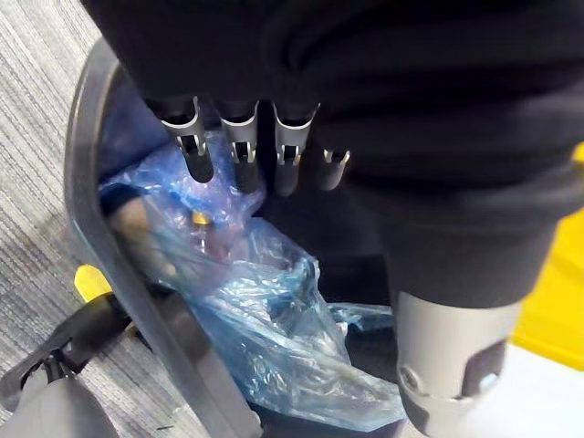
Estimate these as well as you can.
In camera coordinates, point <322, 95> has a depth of 64 millimetres.
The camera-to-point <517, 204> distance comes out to 65 millimetres.
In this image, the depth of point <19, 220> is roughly 387 millimetres.
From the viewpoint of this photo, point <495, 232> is 67 millimetres away.
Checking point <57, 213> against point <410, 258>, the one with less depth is point <410, 258>.
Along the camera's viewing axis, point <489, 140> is 55 millimetres out.
